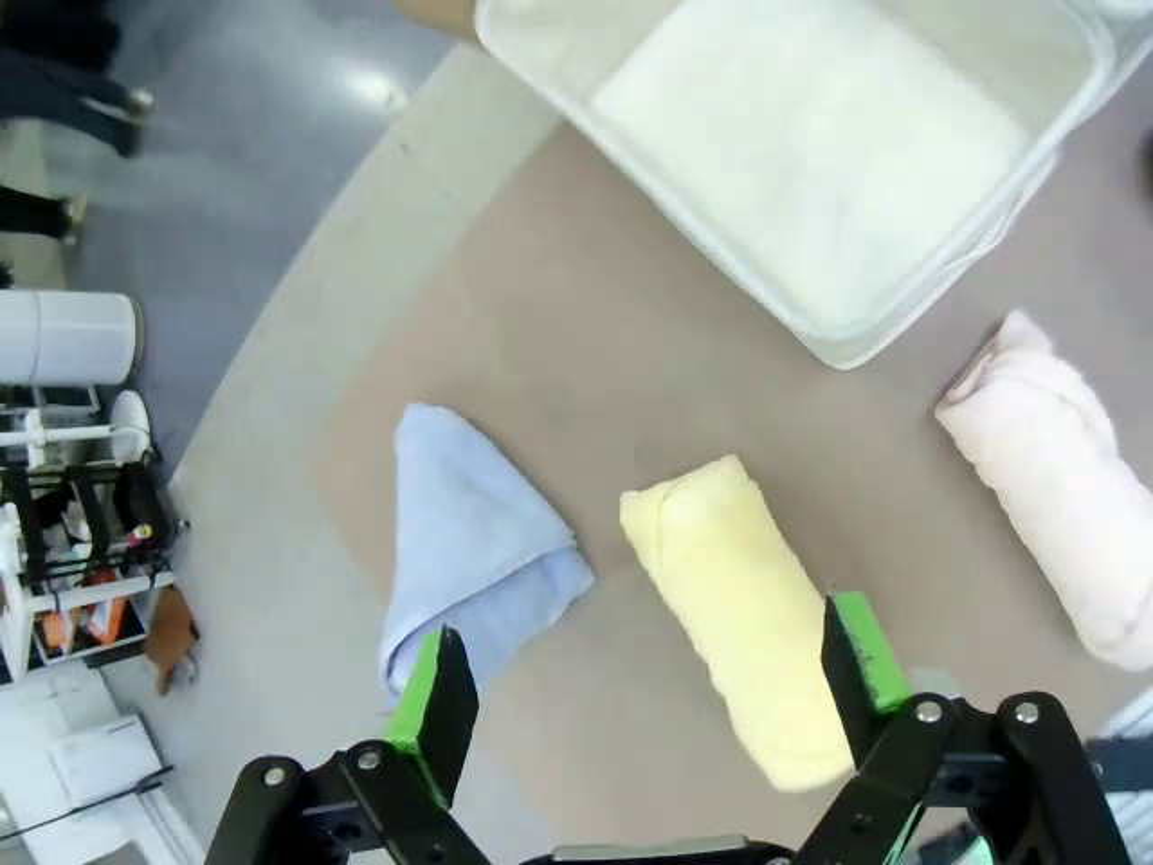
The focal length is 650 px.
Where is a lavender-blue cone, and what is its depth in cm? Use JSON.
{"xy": [472, 550], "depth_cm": 39.7}
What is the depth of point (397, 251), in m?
1.634
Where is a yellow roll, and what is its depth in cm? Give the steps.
Pixel: (741, 613)
Edges: (697, 655), (815, 589)
Apparent size = sqrt((815 - 697)**2 + (655 - 589)**2) = 135 px
Physical size ~ 8.3 cm
Distance = focal length * physical size / apparent size = 650 * 8.3 / 135 = 40.0 cm
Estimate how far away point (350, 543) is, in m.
0.588
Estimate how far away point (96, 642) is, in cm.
221.9
